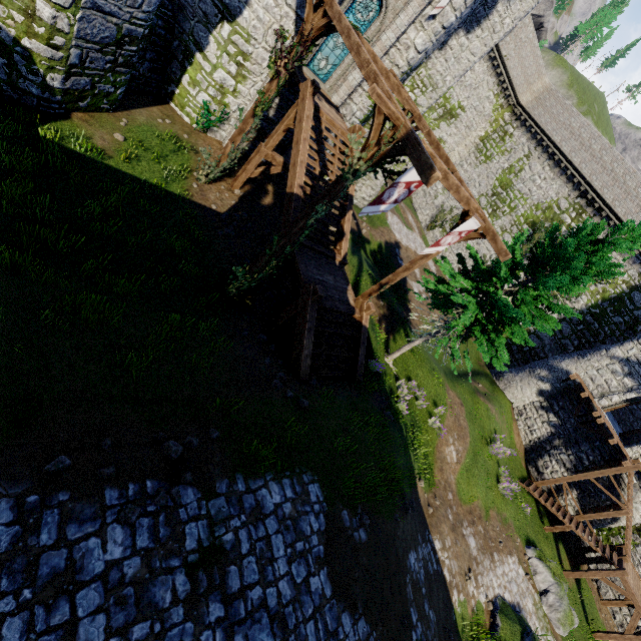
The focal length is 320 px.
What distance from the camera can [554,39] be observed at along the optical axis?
77312mm

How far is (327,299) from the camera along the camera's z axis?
11.5 m

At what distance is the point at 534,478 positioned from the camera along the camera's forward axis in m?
24.2

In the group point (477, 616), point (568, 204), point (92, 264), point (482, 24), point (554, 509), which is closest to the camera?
point (92, 264)

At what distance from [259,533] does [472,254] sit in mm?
13094

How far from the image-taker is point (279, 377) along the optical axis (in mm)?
9602

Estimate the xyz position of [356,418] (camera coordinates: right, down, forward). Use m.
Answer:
(1.12, 3.06, 10.05)

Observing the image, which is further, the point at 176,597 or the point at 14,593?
the point at 176,597

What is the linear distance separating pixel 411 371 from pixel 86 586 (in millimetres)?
15839

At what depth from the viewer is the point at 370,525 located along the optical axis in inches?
310

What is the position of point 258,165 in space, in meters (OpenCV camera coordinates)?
(-3.33, -8.36, 17.31)

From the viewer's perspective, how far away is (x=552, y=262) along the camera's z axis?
11523mm

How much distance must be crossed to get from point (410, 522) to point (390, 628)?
3.71 m

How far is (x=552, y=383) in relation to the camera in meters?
24.7

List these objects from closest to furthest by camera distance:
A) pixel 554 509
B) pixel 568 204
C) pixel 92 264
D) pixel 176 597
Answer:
pixel 176 597 → pixel 92 264 → pixel 554 509 → pixel 568 204

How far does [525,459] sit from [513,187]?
25.1 metres

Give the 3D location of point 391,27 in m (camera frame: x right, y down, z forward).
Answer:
(2.98, -12.38, 13.55)

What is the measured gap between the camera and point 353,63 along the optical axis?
14703 mm

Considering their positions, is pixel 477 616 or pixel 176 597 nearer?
pixel 176 597

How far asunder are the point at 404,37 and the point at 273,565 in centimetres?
1955

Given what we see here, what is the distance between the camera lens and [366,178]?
23.8 metres

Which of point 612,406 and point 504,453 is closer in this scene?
point 504,453

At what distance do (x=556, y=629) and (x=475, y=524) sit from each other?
7314 millimetres
